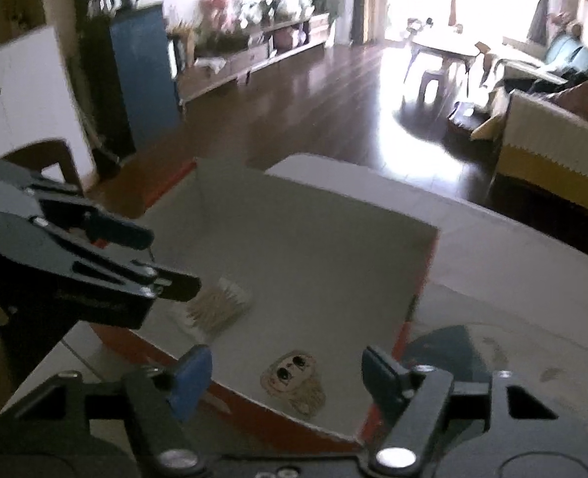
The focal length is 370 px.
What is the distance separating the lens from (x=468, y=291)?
410mm

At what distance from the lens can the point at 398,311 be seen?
15.26 inches

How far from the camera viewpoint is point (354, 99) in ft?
9.103

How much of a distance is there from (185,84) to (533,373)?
2.515 m

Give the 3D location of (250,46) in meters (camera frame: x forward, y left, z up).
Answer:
(2.747, 0.353, 1.590)

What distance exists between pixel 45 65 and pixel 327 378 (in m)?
1.879

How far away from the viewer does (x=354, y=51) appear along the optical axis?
392.3 centimetres

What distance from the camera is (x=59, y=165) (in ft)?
2.436

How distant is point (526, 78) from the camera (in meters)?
1.864

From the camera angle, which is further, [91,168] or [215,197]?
[91,168]

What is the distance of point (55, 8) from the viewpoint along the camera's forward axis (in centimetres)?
149.6

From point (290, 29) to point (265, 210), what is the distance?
3.433 metres

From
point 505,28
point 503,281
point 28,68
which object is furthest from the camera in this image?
point 505,28

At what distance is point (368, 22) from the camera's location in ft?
13.257

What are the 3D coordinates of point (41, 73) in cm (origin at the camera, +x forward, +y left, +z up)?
(134.8, 120.5, 83.2)

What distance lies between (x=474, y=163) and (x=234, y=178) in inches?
83.65

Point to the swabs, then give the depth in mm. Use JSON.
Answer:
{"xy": [220, 307], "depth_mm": 373}

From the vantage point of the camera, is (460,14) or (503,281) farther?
(460,14)
